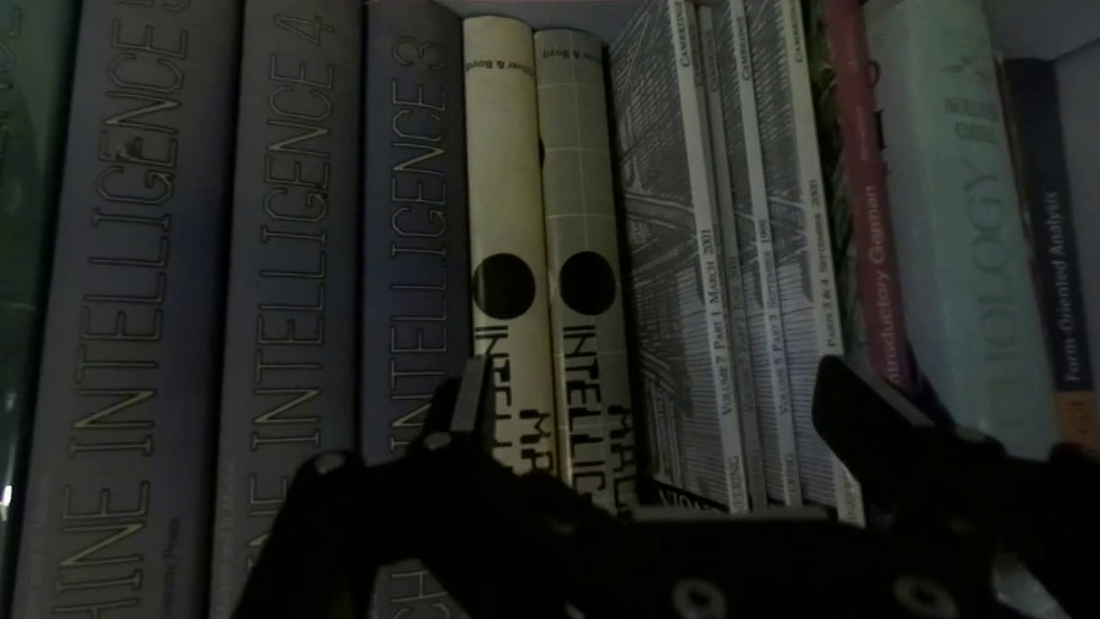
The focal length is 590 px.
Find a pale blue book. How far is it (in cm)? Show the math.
Position in the image: (968, 291)
Edges: (896, 240), (1020, 218)
Apparent span = sqrt((1020 - 896)^2 + (240 - 218)^2) = 126 px
Physical span ≈ 4.2 cm
Distance from the camera = focal length * physical span / apparent span = 590 * 4.2 / 126 = 19.7 cm
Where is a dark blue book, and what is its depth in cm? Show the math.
Position in the image: (414, 199)
Edges: (364, 232), (467, 233)
Apparent span = sqrt((467 - 364)^2 + (233 - 232)^2) = 103 px
Physical span ≈ 3.5 cm
Distance from the camera = focal length * physical span / apparent span = 590 * 3.5 / 103 = 20.0 cm
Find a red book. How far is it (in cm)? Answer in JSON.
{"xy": [869, 203], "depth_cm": 19.0}
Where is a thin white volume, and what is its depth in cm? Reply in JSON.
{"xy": [711, 272], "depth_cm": 19.3}
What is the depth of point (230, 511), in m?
0.172
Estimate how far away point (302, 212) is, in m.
0.187
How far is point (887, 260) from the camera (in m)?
0.189
